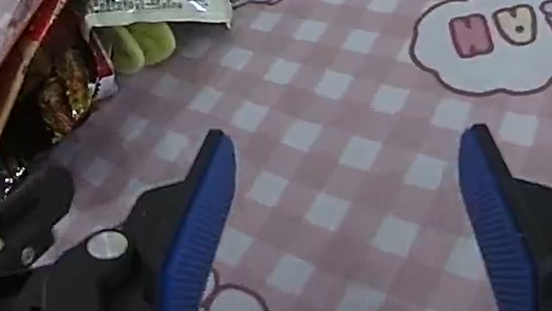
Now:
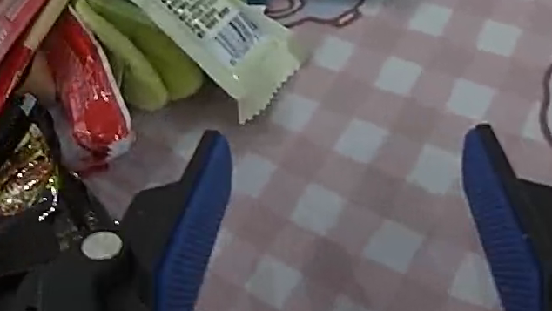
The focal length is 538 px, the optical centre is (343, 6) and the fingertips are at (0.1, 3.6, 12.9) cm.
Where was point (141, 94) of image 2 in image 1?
[127, 60]
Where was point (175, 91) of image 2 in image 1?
[152, 57]
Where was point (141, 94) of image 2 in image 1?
[127, 60]
